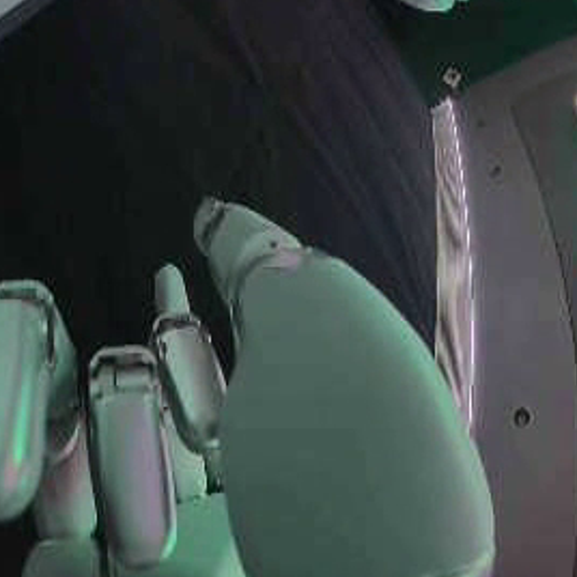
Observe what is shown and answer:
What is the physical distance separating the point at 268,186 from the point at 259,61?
39.4cm

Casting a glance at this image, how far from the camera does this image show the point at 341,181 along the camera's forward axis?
0.970m

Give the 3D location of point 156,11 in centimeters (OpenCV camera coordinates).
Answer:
(-33.6, -61.5, 60.9)

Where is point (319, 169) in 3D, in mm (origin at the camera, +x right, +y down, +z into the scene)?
(103, -306, 908)

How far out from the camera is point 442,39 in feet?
6.639

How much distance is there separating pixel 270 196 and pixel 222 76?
0.315 m

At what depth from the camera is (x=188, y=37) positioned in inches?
26.26

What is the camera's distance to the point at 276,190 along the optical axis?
2.483 feet

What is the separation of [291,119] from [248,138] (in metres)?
0.214

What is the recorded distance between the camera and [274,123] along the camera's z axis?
2.671 feet

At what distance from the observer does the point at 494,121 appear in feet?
5.948

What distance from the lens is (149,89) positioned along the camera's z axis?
56.3 centimetres

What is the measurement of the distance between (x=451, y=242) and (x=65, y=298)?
1786 millimetres

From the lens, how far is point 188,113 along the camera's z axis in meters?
0.621

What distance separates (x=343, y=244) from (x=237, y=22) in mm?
690

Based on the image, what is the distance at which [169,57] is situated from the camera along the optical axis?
2.012 ft

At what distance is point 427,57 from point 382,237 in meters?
2.055

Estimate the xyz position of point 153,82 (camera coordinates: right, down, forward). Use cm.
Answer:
(-30.1, -39.2, 57.1)
